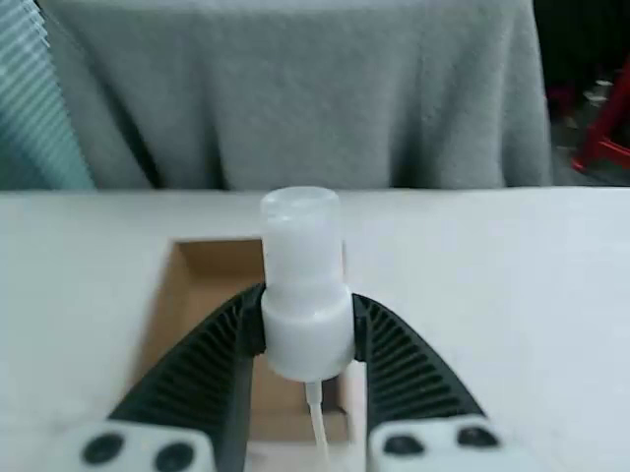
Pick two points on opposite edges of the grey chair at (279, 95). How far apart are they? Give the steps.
Real size ≈ 52.5 cm
Edge pixels: (64, 95), (543, 95)
Size in pixels = 543 - 64 = 479 px
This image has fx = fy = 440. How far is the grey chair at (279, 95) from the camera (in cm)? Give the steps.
Depth = focal length · real size / size in pixels = 440 · 52.5 / 479 = 48.2 cm
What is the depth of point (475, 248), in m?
0.460
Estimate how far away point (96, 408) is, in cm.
35.7
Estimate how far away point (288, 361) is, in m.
0.124
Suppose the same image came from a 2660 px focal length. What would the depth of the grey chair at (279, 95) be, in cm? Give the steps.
Depth = focal length · real size / size in pixels = 2660 · 52.5 / 479 = 291.5 cm
